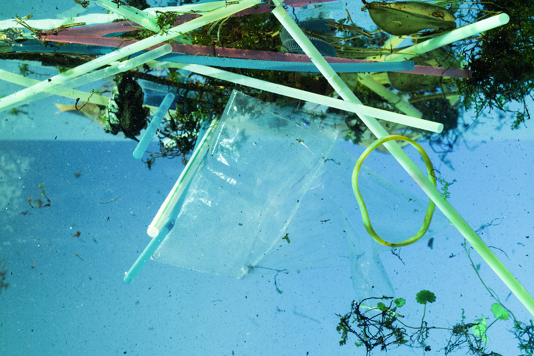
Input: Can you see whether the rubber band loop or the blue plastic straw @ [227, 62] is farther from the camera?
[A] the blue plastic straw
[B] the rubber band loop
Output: A
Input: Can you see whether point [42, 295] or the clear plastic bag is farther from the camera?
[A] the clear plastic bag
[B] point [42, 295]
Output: B
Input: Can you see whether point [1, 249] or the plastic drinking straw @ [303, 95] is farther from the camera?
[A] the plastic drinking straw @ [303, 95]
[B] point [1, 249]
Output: B
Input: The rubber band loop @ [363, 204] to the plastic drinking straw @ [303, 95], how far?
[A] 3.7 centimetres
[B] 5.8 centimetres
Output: B
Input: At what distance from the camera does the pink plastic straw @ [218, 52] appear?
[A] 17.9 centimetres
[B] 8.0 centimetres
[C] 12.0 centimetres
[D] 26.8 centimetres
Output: A
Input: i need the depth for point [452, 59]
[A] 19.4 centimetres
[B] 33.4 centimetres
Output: A
